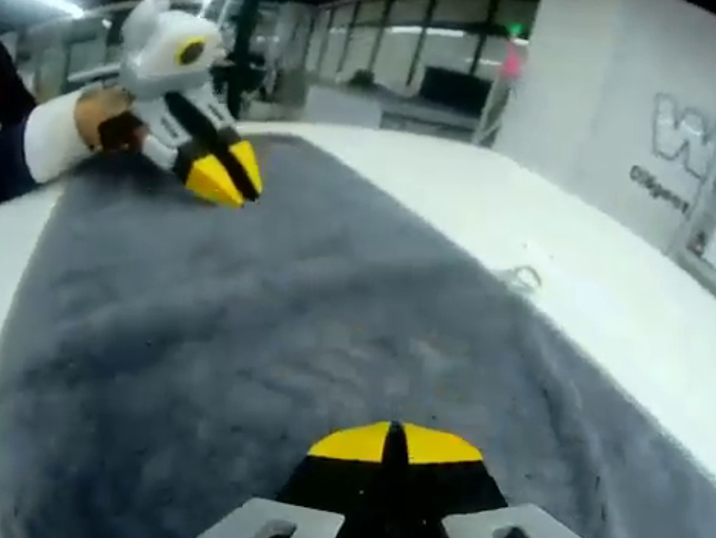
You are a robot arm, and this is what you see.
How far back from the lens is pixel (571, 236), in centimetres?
Roughly 38.2 cm
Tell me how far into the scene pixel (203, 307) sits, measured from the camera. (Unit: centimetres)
Roughly 14.8 cm
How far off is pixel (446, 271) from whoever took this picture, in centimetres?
Roughly 22.0 cm
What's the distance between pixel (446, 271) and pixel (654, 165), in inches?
Roughly 95.8 in
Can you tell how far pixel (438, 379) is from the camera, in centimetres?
Roughly 13.7 cm
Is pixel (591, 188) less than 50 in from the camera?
No
